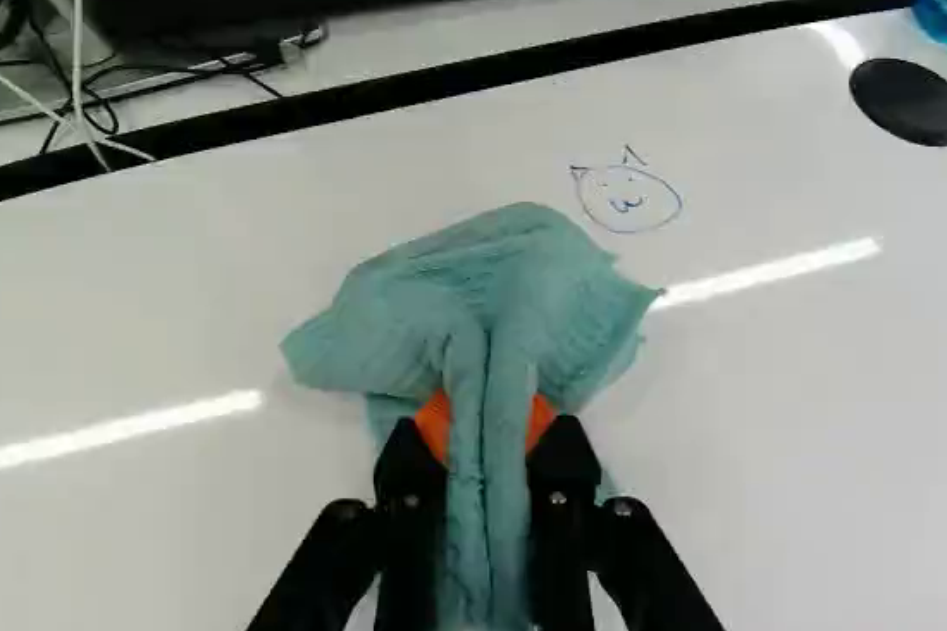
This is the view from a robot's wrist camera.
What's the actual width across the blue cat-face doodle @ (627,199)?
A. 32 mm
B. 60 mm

B

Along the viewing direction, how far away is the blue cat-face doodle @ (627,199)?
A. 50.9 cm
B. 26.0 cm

B

